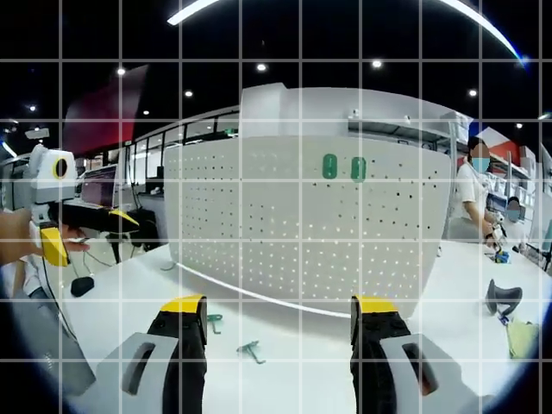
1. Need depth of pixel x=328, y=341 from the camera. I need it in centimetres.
28 cm.
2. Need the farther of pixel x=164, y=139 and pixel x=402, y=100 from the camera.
Pixel x=164, y=139.
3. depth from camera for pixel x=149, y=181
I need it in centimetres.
236 cm.
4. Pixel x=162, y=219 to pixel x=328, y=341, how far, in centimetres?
246 cm.
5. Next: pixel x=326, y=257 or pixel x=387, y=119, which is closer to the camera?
Pixel x=326, y=257.
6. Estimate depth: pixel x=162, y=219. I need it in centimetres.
209 cm.
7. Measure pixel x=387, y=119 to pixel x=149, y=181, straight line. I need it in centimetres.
383 cm.
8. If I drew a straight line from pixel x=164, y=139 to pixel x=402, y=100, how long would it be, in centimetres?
586 cm.
